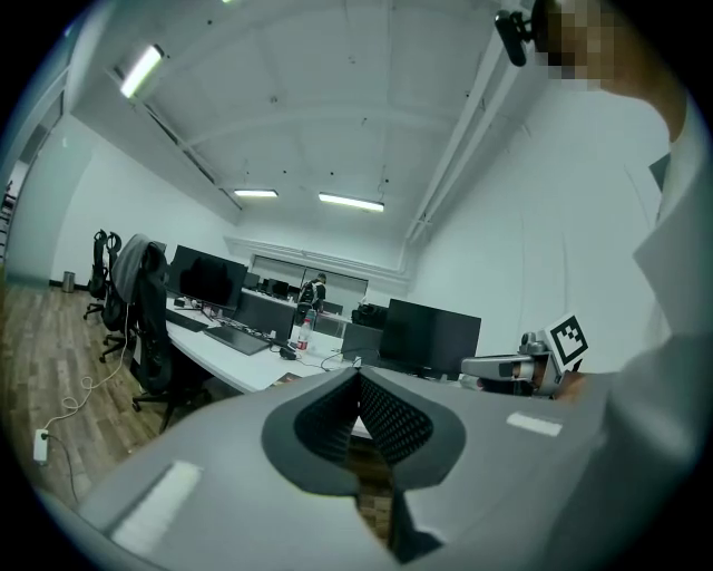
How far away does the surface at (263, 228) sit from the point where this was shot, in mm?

The distance from the camera to the surface at (263, 228) is 4484 mm.

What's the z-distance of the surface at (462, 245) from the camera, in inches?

The surface at (462, 245) lies at roughly 73.0 in from the camera.

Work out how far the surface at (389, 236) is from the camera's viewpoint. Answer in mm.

The camera is separated from the surface at (389, 236) by 4094 mm.

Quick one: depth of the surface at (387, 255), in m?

The surface at (387, 255) sits 4.032 m from the camera.

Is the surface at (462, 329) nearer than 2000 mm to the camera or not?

Yes.

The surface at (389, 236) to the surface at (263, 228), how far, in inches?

The distance of the surface at (389, 236) from the surface at (263, 228) is about 142.9 in.

